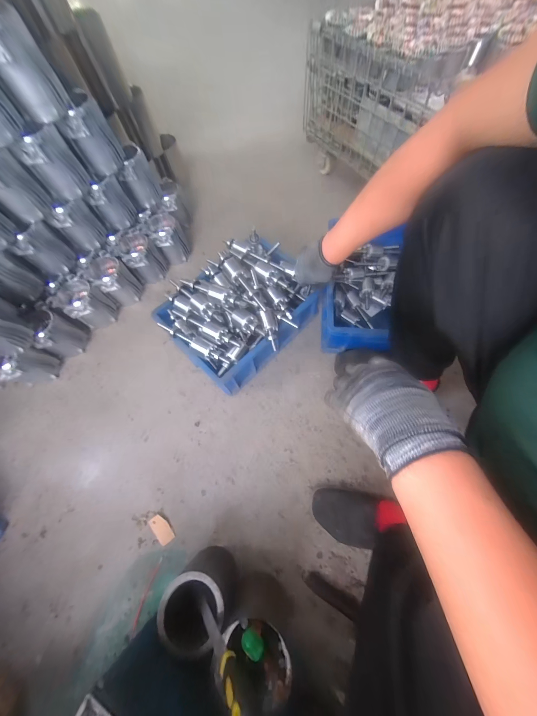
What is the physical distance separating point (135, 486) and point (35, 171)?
79.9 cm

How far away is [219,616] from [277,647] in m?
0.10

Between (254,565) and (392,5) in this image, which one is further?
(392,5)

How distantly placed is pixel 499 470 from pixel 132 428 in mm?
763

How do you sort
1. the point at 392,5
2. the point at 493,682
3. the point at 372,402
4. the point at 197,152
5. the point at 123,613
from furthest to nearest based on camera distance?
the point at 197,152 > the point at 392,5 > the point at 123,613 > the point at 372,402 > the point at 493,682

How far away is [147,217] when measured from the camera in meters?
0.84

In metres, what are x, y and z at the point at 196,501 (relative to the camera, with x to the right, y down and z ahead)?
(-0.178, 0.357, 0.607)

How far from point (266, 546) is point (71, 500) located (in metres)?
0.51

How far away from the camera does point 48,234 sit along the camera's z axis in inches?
25.73

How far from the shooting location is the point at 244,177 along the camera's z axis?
1.24m

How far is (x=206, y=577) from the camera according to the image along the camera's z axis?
0.43 meters

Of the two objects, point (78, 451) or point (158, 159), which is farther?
point (158, 159)

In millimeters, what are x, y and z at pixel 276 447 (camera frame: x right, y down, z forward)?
(21, 240, 653)

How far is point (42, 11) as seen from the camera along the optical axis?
526mm

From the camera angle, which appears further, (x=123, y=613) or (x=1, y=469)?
(x=1, y=469)

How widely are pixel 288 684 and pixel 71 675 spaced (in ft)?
1.56

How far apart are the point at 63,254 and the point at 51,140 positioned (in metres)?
0.27

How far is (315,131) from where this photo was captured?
89.0 centimetres

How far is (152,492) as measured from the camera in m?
0.62

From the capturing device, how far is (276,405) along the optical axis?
69.3 centimetres

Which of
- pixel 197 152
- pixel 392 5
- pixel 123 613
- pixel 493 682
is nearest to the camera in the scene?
pixel 493 682

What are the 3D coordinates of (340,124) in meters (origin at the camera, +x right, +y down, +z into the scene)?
(0.237, -0.767, 0.801)

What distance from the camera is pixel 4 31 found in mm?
418
